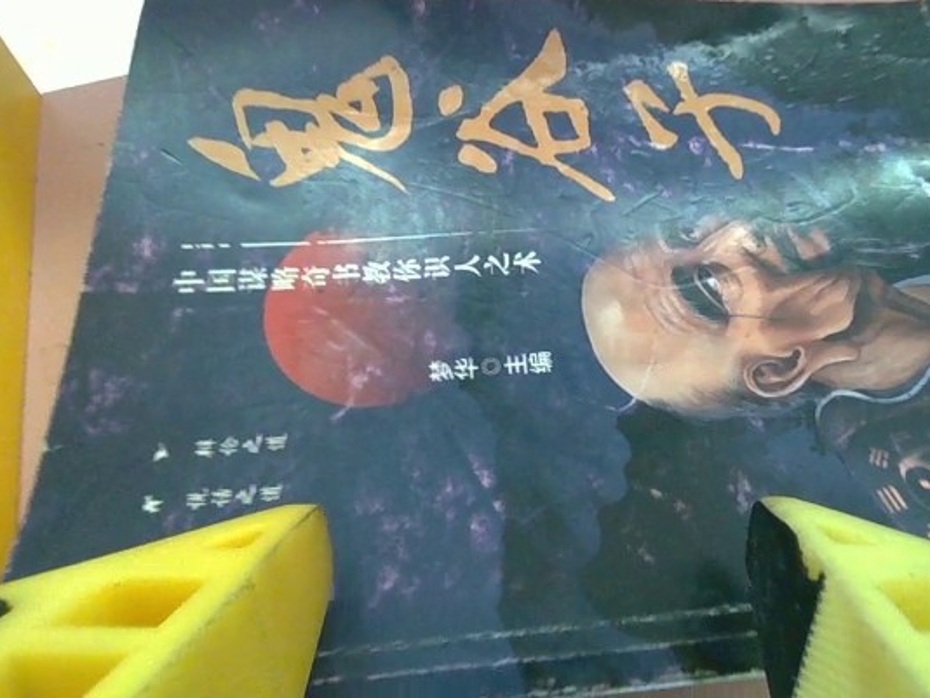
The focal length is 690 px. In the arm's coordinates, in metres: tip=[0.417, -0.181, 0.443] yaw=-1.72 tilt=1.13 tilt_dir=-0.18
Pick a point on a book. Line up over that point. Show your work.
Book: pixel (528, 284)
Where the gripper would land: (532, 550)
Gap right in the picture ≈ -0.001 m
Gap up in the picture ≈ 0.046 m
Picture right, in the arm's axes = (cos(yaw), sin(yaw)) = (cos(-1.72), sin(-1.72)) = (-0.149, -0.989)
Picture up, in the arm's axes = (-sin(yaw), cos(yaw)) = (0.989, -0.149)
Move = gap right × picture right + gap up × picture up = -0.001 × (-0.149, -0.989) + 0.046 × (0.989, -0.149) = (0.046, -0.006) m
Target = tip + move = (0.417, -0.181) + (0.046, -0.006) = (0.463, -0.187) m
Distance to move = √(0.046² + (-0.006)²) = 0.046 m
Lined up before moving (within 0.02 m)? 0.046 ≥ 0.02, so no
